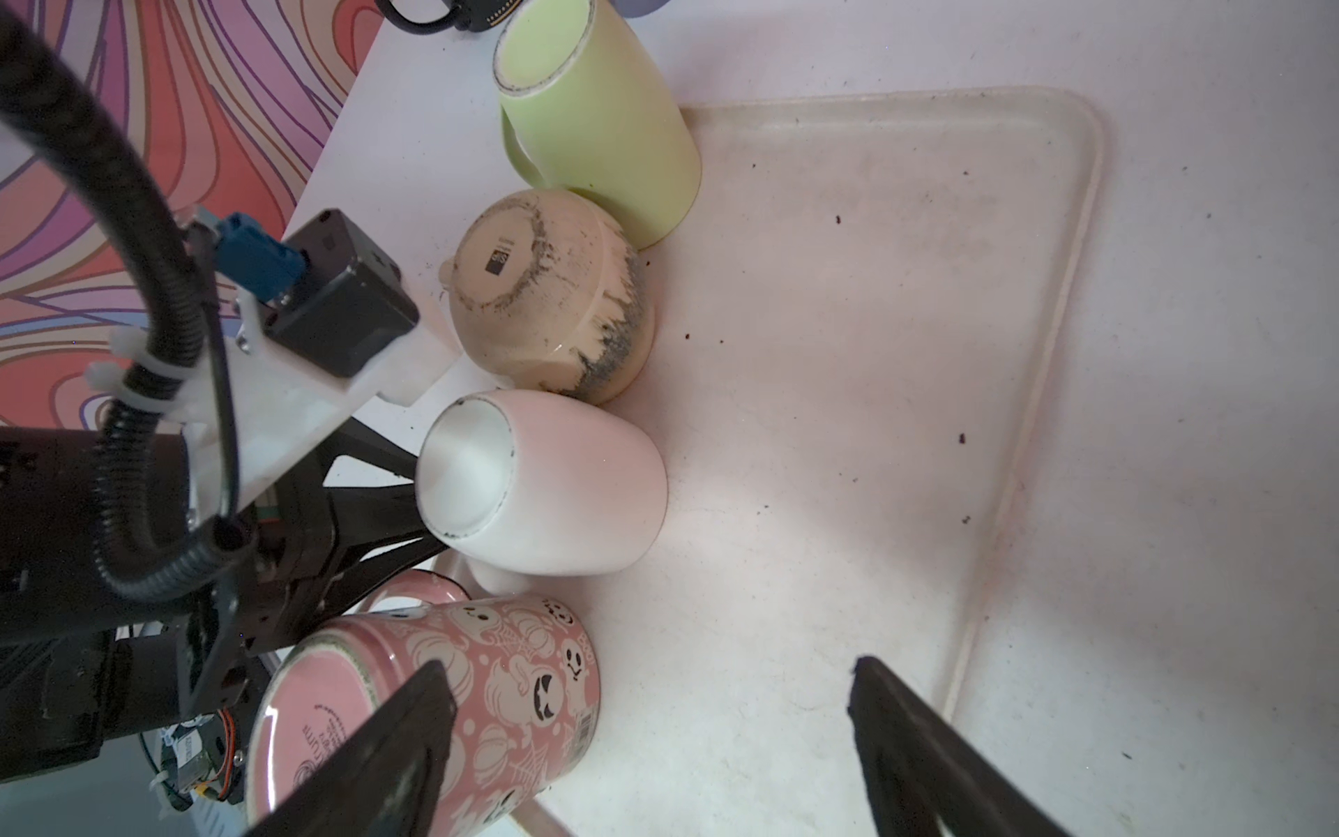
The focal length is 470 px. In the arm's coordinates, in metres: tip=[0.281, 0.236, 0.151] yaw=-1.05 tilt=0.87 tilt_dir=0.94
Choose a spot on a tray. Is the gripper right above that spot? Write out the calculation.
Tray: pixel (870, 290)
Where the gripper would land: (770, 623)
Gap right in the picture: about 0.061 m
Gap up in the picture: about 0.140 m
Picture right, in the arm's axes = (cos(yaw), sin(yaw)) = (cos(-1.05), sin(-1.05)) = (0.498, -0.867)
Picture up, in the arm's axes = (-sin(yaw), cos(yaw)) = (0.867, 0.498)
Move = gap right * picture right + gap up * picture up = 0.061 * (0.498, -0.867) + 0.140 * (0.867, 0.498) = (0.152, 0.017) m
Goal = tip + move = (0.281, 0.236) + (0.152, 0.017) = (0.433, 0.253) m
Distance to move = sqrt(0.152^2 + 0.017^2) = 0.153 m
Lined up (within 0.02 m)? 0.153 >= 0.02, so no
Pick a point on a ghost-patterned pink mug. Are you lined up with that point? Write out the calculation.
Ghost-patterned pink mug: pixel (522, 688)
Where the gripper would land: (770, 623)
Gap right in the picture: about -0.092 m
Gap up in the picture: about -0.021 m
Picture right, in the arm's axes = (cos(yaw), sin(yaw)) = (cos(-1.05), sin(-1.05)) = (0.498, -0.867)
Picture up, in the arm's axes = (-sin(yaw), cos(yaw)) = (0.867, 0.498)
Move = gap right * picture right + gap up * picture up = -0.092 * (0.498, -0.867) + (-0.021) * (0.867, 0.498) = (-0.064, 0.069) m
Goal = tip + move = (0.281, 0.236) + (-0.064, 0.069) = (0.217, 0.305) m
Distance to move = sqrt((-0.064)^2 + 0.069^2) = 0.094 m
Lined up (within 0.02 m)? 0.094 >= 0.02, so no
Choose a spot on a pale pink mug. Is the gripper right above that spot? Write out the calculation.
Pale pink mug: pixel (558, 485)
Where the gripper would land: (770, 623)
Gap right in the picture: about -0.063 m
Gap up in the picture: about 0.051 m
Picture right, in the arm's axes = (cos(yaw), sin(yaw)) = (cos(-1.05), sin(-1.05)) = (0.498, -0.867)
Picture up, in the arm's axes = (-sin(yaw), cos(yaw)) = (0.867, 0.498)
Move = gap right * picture right + gap up * picture up = -0.063 * (0.498, -0.867) + 0.051 * (0.867, 0.498) = (0.013, 0.080) m
Goal = tip + move = (0.281, 0.236) + (0.013, 0.080) = (0.294, 0.316) m
Distance to move = sqrt(0.013^2 + 0.080^2) = 0.081 m
Lined up (within 0.02 m)? 0.081 >= 0.02, so no
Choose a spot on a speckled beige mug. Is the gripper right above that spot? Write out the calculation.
Speckled beige mug: pixel (550, 297)
Where the gripper would land: (770, 623)
Gap right in the picture: about -0.068 m
Gap up in the picture: about 0.129 m
Picture right, in the arm's axes = (cos(yaw), sin(yaw)) = (cos(-1.05), sin(-1.05)) = (0.498, -0.867)
Picture up, in the arm's axes = (-sin(yaw), cos(yaw)) = (0.867, 0.498)
Move = gap right * picture right + gap up * picture up = -0.068 * (0.498, -0.867) + 0.129 * (0.867, 0.498) = (0.078, 0.123) m
Goal = tip + move = (0.281, 0.236) + (0.078, 0.123) = (0.359, 0.359) m
Distance to move = sqrt(0.078^2 + 0.123^2) = 0.146 m
Lined up (within 0.02 m)? 0.146 >= 0.02, so no
